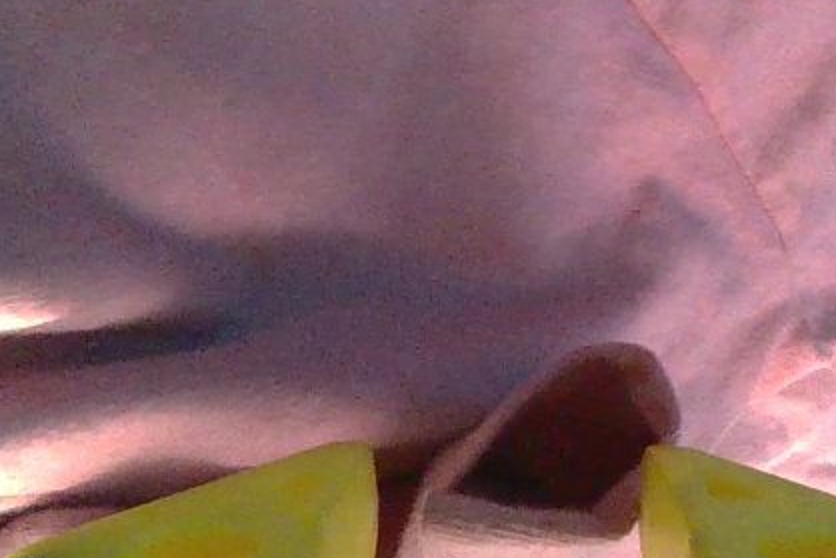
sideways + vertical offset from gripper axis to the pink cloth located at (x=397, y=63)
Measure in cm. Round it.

left 2 centimeters, then up 3 centimeters

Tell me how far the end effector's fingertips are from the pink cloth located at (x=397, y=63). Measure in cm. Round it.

8 centimeters

